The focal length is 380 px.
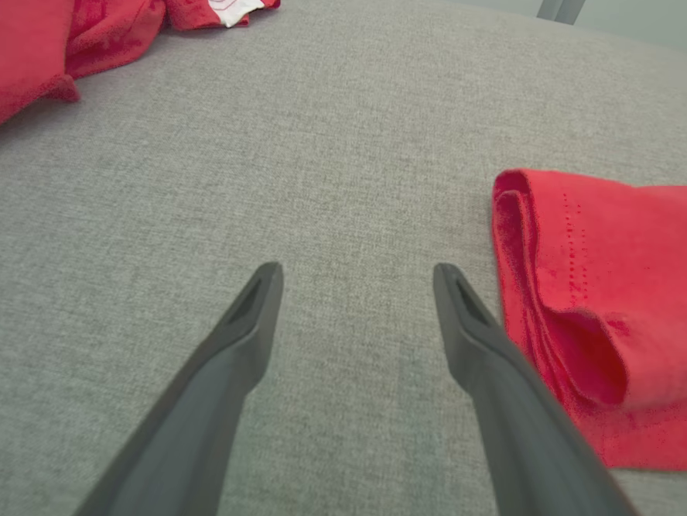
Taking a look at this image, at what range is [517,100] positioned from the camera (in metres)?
0.211

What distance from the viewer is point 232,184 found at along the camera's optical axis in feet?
0.510

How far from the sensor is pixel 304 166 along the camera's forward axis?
0.164 meters

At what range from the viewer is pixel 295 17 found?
0.836 ft

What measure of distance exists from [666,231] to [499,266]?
2.65 inches

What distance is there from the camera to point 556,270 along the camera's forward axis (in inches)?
5.28

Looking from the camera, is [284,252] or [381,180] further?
[381,180]

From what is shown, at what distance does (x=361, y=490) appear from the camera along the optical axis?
0.105 m

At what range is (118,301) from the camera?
0.126m

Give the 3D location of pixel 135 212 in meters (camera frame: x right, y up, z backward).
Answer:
(-0.079, 0.017, -0.144)

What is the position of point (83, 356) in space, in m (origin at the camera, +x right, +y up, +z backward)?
(-0.080, -0.030, -0.116)

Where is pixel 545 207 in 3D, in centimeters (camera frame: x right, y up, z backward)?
(7.5, 1.9, -13.9)

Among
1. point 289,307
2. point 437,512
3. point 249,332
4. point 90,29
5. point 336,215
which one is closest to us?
point 249,332

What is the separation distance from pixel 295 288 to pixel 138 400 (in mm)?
58

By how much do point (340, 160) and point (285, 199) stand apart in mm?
33

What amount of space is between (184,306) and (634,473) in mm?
149

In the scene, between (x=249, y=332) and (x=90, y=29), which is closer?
(x=249, y=332)

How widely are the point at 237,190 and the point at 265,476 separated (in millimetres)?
103

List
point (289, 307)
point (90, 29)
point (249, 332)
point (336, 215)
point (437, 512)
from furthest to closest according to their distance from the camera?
1. point (90, 29)
2. point (336, 215)
3. point (289, 307)
4. point (437, 512)
5. point (249, 332)

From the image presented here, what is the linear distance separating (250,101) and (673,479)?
0.722 ft

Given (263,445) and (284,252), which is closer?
(263,445)

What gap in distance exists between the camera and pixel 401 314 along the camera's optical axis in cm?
13.0

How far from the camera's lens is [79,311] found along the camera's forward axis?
12.3 cm
